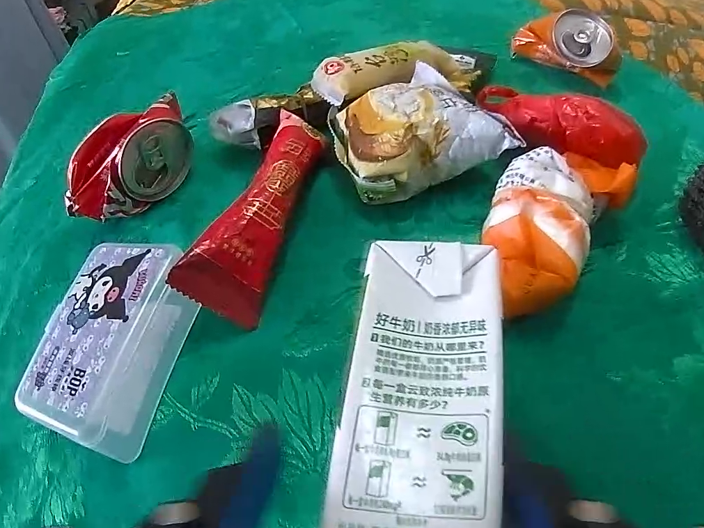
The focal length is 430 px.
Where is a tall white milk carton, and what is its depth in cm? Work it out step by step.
Position in the image: (415, 460)
Edge pixels: (331, 455), (502, 481)
Apparent size = √((502 − 331)² + (481 − 455)²) = 173 px
Actual size ≈ 3.7 cm
Depth = focal length × actual size ÷ apparent size = 430 × 3.7 ÷ 173 = 9.2 cm
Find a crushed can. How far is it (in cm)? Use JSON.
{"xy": [136, 161], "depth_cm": 20.5}
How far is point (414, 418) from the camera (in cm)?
9.4
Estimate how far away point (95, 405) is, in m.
0.127
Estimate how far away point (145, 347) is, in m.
0.152
